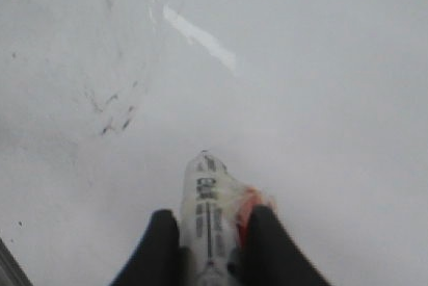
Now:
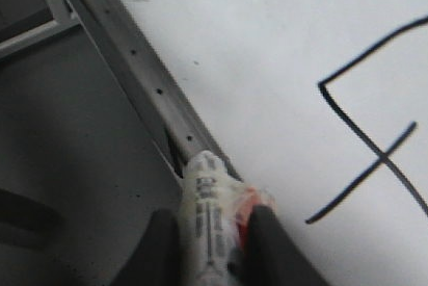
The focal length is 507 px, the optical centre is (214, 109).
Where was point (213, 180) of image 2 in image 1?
moved
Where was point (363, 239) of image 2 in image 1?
out of view
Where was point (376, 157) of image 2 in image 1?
out of view
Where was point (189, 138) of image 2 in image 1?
out of view
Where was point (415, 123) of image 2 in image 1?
hidden
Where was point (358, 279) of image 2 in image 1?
out of view
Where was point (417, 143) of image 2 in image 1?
out of view
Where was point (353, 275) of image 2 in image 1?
out of view
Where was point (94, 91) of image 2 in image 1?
hidden
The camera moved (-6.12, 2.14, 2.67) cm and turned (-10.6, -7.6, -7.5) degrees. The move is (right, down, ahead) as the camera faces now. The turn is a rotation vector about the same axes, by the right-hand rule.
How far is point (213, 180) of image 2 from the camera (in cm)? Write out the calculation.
Same point in image 1: it moved, so can't triangulate
Depth by eye ≈ 12.1 cm
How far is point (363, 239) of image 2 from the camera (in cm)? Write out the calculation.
Same point in image 1: out of view, so can't triangulate
Depth by eye ≈ 21.7 cm
